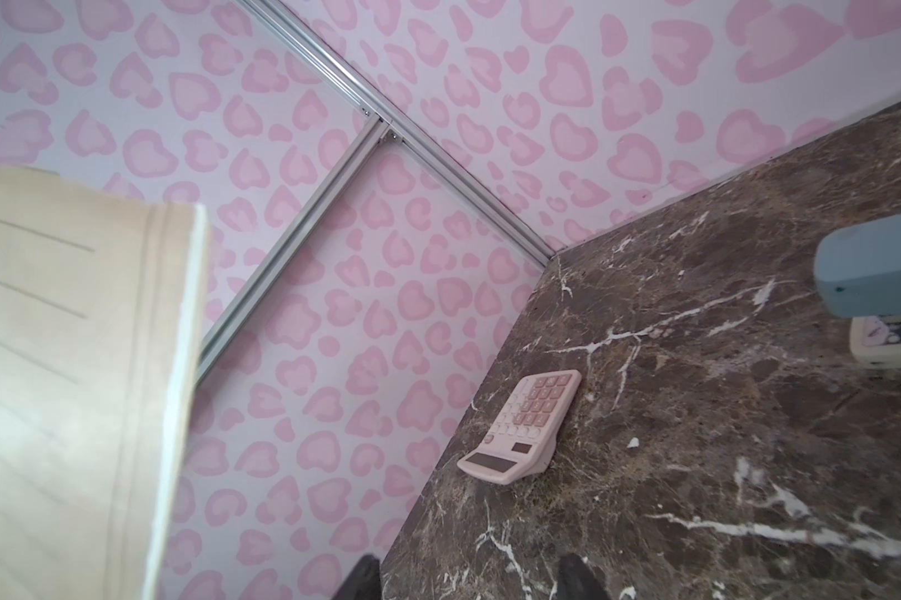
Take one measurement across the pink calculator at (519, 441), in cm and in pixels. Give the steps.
Physical span ≈ 14.3 cm
Opposite edges: (489, 481), (574, 370)
Span in pixels = √((574 - 489)² + (481 - 370)²) = 140 px
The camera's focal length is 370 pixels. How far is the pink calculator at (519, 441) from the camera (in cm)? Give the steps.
Distance = focal length · physical span / span in pixels = 370 · 14.3 / 140 = 37.8 cm
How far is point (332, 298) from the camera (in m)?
0.67
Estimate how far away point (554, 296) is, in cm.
59.8
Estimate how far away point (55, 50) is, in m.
0.56
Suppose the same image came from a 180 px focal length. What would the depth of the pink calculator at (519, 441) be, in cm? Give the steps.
Distance = focal length · physical span / span in pixels = 180 · 14.3 / 140 = 18.4 cm
